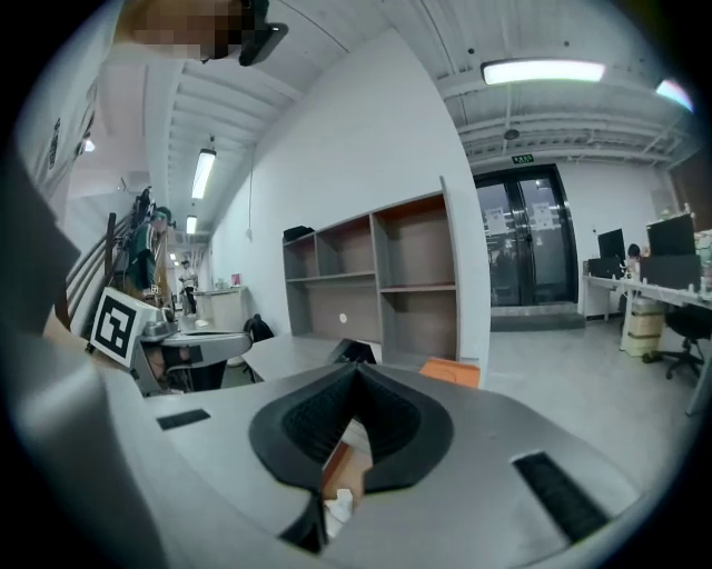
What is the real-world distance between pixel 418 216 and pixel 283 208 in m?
1.04

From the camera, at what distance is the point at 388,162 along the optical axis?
2.150 feet

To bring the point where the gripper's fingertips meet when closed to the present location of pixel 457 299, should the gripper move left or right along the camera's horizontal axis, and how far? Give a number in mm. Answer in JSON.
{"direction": "right", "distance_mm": 291}

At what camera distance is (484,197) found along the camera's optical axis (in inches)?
96.48

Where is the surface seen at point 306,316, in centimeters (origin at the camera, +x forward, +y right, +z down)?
(103.3, -32.9, 23.7)

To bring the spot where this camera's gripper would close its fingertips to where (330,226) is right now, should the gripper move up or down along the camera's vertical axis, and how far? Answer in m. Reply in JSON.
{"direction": "up", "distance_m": 0.286}

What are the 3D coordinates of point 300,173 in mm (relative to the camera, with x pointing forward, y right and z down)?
(1026, -397, -734)

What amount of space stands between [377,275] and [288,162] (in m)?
1.23

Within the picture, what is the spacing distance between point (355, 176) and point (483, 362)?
3.260 ft

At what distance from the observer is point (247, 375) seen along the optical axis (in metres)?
1.25

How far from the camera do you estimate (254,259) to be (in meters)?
1.57

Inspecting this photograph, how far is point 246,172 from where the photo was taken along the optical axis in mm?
1757

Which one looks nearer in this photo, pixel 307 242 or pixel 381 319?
pixel 381 319

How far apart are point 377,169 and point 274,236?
98.3cm

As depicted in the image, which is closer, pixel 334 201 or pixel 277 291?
pixel 334 201

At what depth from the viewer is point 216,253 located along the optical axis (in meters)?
3.06

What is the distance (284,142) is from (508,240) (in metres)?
3.51

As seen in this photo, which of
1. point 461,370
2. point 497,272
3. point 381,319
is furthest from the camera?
point 497,272

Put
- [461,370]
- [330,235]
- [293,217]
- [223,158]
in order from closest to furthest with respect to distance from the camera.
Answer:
[461,370]
[330,235]
[293,217]
[223,158]

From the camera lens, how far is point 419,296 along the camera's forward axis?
0.63m

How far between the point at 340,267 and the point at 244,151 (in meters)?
2.44

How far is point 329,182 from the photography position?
0.87 meters

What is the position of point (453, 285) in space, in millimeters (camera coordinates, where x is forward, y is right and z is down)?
(455, 280, 18)

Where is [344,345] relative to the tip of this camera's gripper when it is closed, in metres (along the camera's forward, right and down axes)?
(0.488, -0.043, 0.191)

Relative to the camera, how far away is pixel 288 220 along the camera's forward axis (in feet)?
3.72

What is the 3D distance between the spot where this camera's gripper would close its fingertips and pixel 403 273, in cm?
59.7
